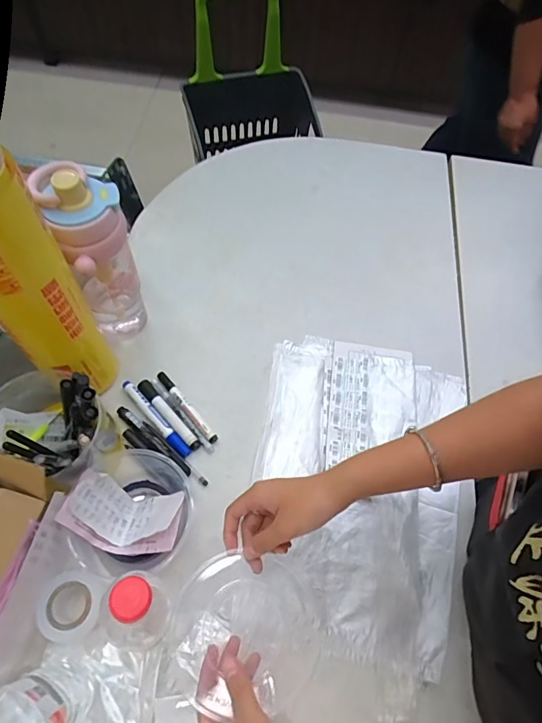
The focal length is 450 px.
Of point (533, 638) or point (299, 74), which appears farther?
point (299, 74)

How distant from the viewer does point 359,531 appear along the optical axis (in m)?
0.580

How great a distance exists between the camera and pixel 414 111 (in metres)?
2.170

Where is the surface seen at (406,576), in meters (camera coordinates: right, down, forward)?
(0.159, 0.252, 0.527)

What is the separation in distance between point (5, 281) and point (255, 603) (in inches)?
17.70

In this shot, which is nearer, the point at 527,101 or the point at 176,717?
the point at 176,717

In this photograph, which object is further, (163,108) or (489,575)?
(163,108)

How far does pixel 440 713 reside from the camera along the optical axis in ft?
1.665

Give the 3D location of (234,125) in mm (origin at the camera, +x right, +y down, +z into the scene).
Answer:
(-121, -770, 1469)

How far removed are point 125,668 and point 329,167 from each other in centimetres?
88.9

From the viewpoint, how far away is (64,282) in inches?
19.18

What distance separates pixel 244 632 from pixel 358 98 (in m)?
2.355

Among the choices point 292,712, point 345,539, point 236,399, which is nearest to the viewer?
point 292,712

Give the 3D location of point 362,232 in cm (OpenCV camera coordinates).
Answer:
(18.3, -25.6, 89.5)

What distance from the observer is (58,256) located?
474 mm

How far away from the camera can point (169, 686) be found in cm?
49.8

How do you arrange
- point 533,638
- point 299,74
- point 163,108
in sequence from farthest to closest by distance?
point 163,108, point 299,74, point 533,638

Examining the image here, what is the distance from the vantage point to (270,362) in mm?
707

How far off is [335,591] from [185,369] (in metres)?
0.368

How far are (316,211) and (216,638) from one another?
0.741 meters

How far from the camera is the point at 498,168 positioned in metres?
0.938

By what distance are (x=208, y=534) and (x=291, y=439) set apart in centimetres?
16.5

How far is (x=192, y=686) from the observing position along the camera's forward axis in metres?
0.499
